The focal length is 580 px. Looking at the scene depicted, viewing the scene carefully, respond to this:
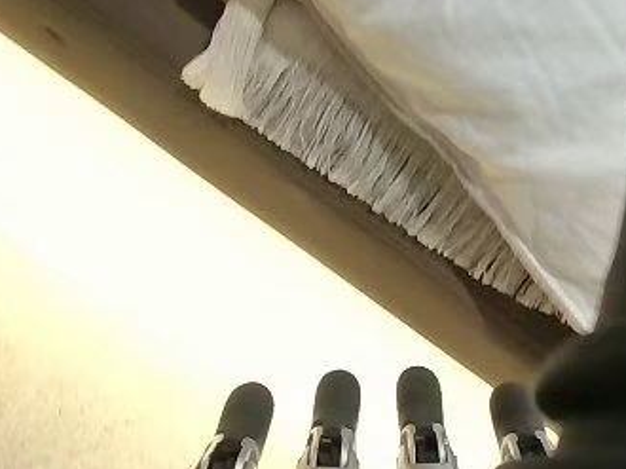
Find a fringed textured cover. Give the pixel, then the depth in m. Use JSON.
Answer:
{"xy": [346, 135], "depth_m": 0.266}

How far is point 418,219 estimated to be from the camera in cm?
27.6

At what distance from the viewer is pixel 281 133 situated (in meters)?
0.275

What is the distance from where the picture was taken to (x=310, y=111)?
264 millimetres

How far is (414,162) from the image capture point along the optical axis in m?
0.264

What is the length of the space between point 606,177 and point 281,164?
150 millimetres

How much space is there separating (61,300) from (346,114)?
238 millimetres

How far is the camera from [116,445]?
0.365 m

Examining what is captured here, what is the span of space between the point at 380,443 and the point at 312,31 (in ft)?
0.986

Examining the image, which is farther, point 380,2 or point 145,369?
point 145,369

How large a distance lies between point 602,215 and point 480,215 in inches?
2.19

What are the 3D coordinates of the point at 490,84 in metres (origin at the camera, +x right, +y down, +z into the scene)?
(0.067, -0.057, 0.212)

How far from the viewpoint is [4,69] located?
411 millimetres

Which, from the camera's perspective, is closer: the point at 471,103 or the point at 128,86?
the point at 471,103

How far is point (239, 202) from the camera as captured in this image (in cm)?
34.0

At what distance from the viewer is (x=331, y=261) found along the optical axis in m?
0.335

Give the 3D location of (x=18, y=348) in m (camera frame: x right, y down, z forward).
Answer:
(-0.178, 0.070, 0.371)
